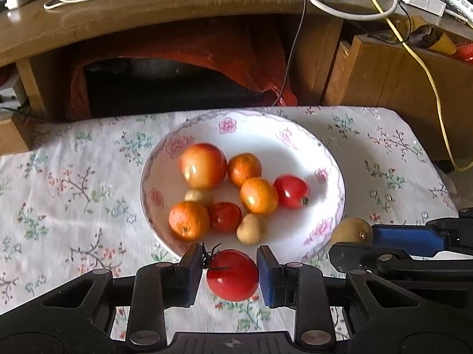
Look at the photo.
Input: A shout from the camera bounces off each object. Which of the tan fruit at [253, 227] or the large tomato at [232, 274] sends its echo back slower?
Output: the tan fruit
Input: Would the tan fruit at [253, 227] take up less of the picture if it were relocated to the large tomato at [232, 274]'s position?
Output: no
